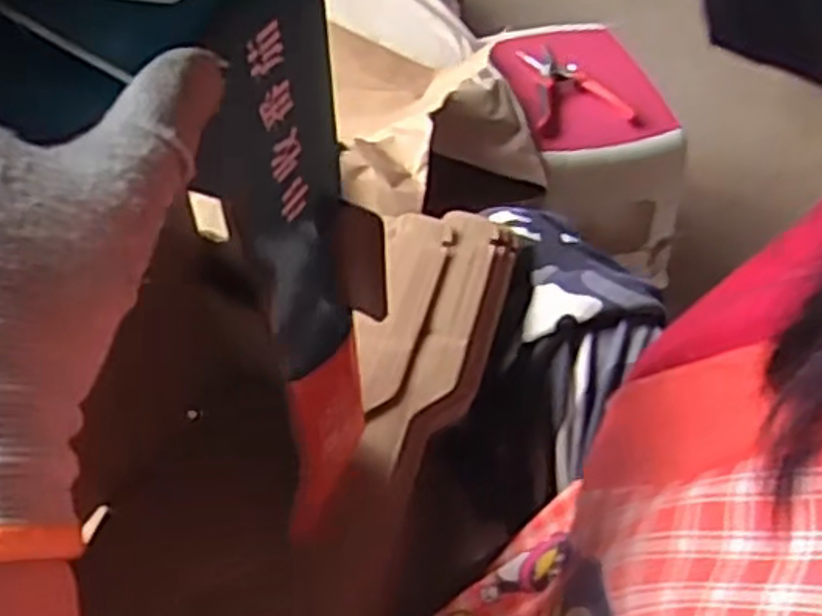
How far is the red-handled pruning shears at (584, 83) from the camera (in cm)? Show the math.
Opposite edges: (515, 51), (639, 123)
Real size across the view ≈ 18.3 cm
Apparent size = √((639 − 515)² + (123 − 51)²) = 143 px
Focal length ≈ 930 px
Depth = focal length × real size ÷ apparent size = 930 × 18.3 ÷ 143 = 119.0 cm
